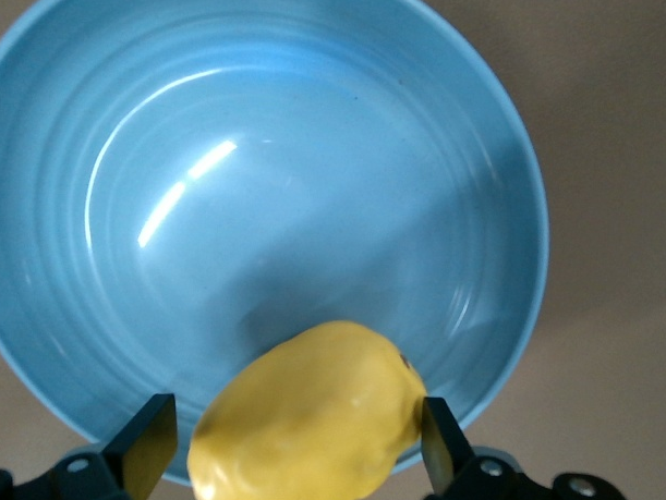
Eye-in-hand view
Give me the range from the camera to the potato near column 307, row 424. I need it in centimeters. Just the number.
13.0
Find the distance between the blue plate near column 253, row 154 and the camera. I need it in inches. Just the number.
6.1
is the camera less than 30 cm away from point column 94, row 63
Yes
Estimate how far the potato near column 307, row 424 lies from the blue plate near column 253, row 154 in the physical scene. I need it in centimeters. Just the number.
9.5
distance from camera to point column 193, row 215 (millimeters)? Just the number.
162
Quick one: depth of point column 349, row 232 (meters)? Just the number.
0.158
